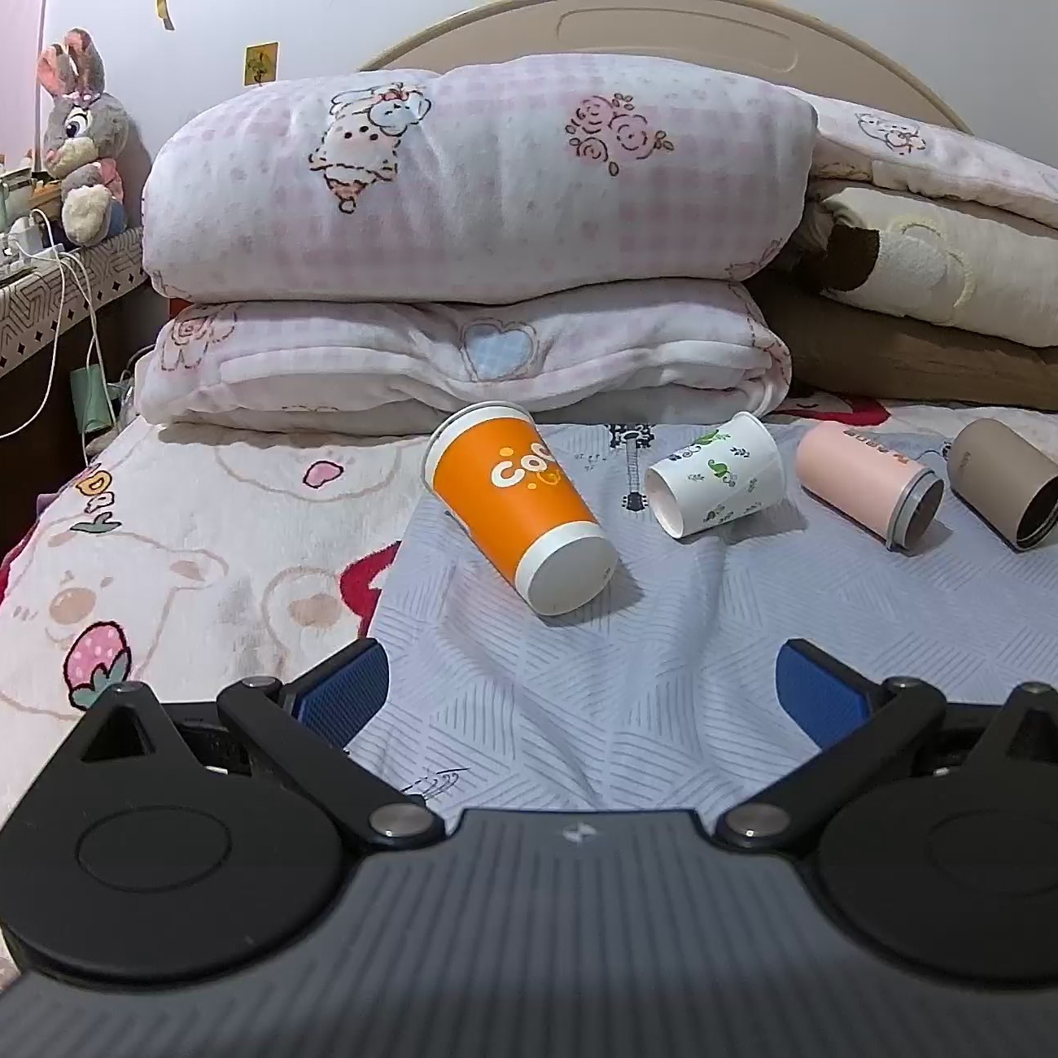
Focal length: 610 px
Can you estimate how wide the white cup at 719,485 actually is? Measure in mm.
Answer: Something like 62 mm.
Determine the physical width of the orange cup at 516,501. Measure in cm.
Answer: Looks like 7.1 cm.
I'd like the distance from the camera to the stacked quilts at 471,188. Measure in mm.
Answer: I'd say 443 mm.
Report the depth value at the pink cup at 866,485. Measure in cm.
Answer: 41.2 cm.
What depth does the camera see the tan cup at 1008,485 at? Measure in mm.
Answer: 397 mm, roughly.
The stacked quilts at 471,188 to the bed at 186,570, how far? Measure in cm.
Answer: roughly 37.4 cm
